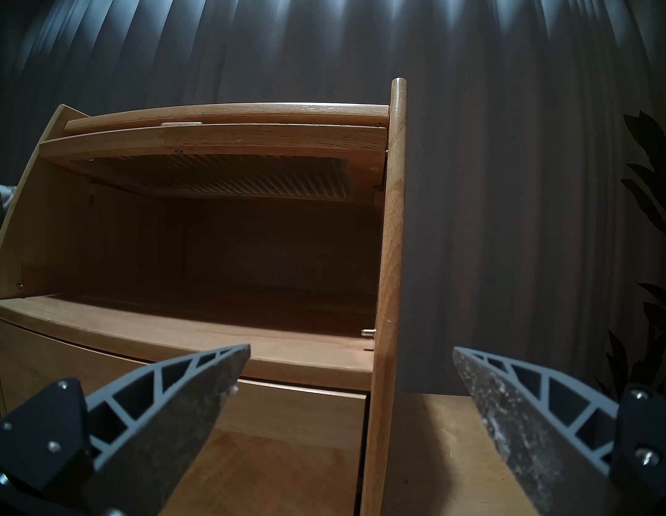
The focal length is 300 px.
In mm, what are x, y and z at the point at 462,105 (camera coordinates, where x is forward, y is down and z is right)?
(1026, -555, 463)

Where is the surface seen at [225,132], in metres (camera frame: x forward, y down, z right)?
(0.244, -0.104, -0.089)

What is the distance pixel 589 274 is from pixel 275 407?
121.5 centimetres

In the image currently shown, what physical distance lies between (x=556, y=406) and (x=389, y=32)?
55.52 inches

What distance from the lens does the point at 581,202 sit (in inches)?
37.28

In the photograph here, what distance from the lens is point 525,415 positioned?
6.4 cm

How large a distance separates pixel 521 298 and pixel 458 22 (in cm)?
108.5

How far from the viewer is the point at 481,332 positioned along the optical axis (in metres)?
0.992

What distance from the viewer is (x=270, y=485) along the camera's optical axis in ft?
0.608

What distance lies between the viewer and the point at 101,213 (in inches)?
15.05

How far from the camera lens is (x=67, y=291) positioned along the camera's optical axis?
0.327 meters

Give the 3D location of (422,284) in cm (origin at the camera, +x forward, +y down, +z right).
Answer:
(103.0, 9.2, 31.2)

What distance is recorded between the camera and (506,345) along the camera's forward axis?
0.976 metres

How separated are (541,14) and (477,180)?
0.823 meters

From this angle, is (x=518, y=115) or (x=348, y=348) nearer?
(x=348, y=348)

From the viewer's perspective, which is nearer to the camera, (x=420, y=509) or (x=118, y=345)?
(x=118, y=345)

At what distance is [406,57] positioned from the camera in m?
1.083

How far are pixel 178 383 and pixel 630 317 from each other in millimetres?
1437

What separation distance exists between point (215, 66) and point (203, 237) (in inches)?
38.55

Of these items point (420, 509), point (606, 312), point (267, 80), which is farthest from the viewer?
point (267, 80)

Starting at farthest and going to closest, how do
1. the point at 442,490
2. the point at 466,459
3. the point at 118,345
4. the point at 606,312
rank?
the point at 606,312
the point at 466,459
the point at 442,490
the point at 118,345

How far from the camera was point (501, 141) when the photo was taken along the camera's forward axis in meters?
1.001

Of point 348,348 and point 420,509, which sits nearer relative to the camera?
point 348,348
